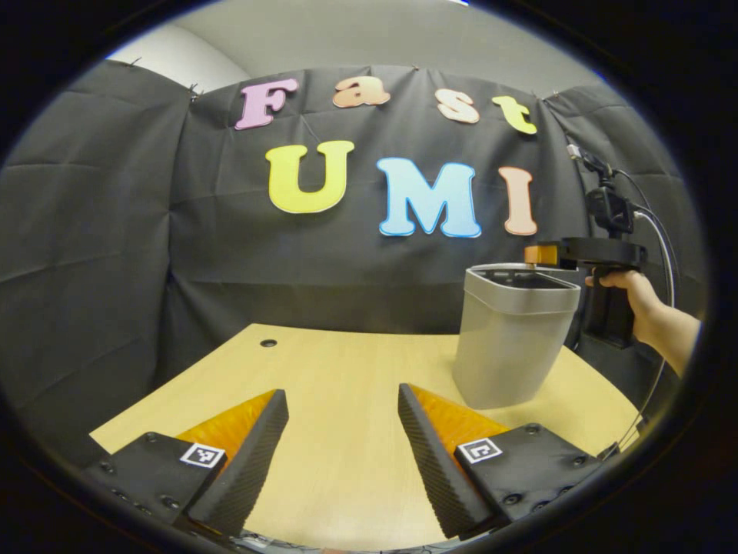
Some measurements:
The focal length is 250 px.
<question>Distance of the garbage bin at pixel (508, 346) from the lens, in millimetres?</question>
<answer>400mm</answer>
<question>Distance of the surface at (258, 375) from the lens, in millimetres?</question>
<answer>542mm</answer>
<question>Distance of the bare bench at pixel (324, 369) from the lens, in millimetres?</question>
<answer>613mm</answer>
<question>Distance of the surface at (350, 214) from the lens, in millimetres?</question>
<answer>835mm</answer>
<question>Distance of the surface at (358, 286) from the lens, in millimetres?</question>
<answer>869mm</answer>
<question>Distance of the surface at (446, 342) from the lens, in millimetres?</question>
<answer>803mm</answer>
